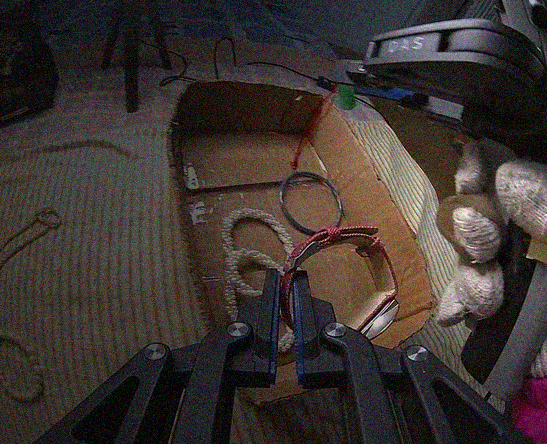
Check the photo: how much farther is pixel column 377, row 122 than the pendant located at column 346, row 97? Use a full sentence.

Seen from the camera, pixel column 377, row 122 lies further off than the pendant located at column 346, row 97 by about 23.3 centimetres.

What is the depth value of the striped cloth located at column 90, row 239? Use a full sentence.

The distance between the lens and the striped cloth located at column 90, row 239 is 18.2 centimetres.

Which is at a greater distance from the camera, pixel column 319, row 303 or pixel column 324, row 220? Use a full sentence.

Of pixel column 319, row 303 and pixel column 324, row 220, the one farther from the camera is pixel column 324, row 220.

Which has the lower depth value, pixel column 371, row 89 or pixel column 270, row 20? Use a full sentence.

Between pixel column 371, row 89 and pixel column 270, row 20, the one that comes first in depth is pixel column 371, row 89.

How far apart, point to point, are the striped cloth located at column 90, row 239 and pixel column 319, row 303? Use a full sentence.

The 3D distance between the striped cloth located at column 90, row 239 and pixel column 319, row 303 comes to 19.1 centimetres.

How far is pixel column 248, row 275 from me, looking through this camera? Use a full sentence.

Looking through the camera, pixel column 248, row 275 is about 20.7 centimetres away.

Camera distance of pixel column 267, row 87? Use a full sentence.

Pixel column 267, row 87 appears at a camera distance of 25.0 centimetres.

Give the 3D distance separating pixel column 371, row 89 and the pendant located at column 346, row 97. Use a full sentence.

The real-world distance between pixel column 371, row 89 and the pendant located at column 346, row 97 is approximately 2.0 centimetres.

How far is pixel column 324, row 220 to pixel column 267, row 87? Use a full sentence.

The real-world distance between pixel column 324, row 220 and pixel column 267, row 87 is approximately 15.0 centimetres.

